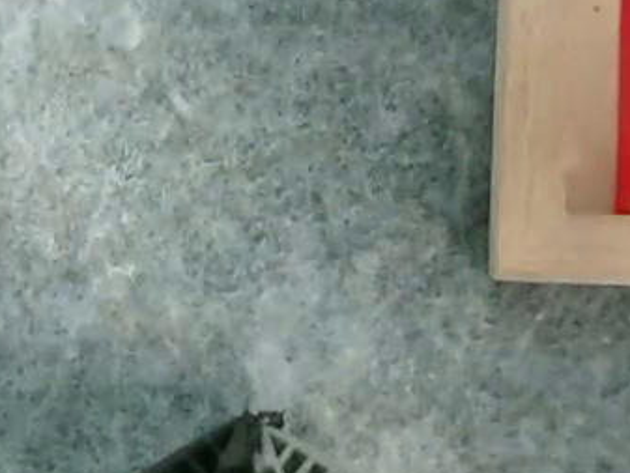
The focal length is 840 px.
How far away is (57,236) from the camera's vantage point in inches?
5.55

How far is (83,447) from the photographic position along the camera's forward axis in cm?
13.5

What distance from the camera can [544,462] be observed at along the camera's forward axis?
13.1cm

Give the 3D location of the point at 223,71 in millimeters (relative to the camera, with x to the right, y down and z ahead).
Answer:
(-15, -27, 145)

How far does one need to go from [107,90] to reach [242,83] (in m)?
0.023

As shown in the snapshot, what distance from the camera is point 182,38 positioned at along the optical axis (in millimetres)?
146

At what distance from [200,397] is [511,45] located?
0.073 meters

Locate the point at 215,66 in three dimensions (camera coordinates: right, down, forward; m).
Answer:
(-0.017, -0.028, 0.145)

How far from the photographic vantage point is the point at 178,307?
0.138 meters

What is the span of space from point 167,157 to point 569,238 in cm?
6.6

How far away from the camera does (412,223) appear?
0.139 m

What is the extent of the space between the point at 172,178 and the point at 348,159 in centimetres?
2.9

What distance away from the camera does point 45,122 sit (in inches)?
5.69

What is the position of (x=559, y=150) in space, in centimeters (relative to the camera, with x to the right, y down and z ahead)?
(3.7, -1.3, 13.1)

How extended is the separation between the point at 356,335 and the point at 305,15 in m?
0.054

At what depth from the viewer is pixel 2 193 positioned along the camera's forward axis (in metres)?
0.143

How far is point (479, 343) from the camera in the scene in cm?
13.5
